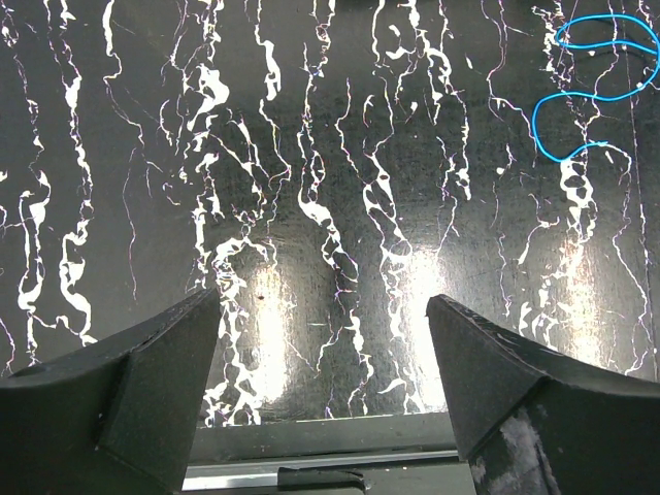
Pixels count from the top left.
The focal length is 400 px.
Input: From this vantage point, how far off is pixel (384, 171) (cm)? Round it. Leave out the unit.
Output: 34
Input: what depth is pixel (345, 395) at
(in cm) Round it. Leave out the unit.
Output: 33
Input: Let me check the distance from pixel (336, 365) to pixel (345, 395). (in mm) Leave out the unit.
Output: 26
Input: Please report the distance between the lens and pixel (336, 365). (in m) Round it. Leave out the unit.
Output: 0.34
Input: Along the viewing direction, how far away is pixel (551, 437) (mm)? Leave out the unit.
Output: 72
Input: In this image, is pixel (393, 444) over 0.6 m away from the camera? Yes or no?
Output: no
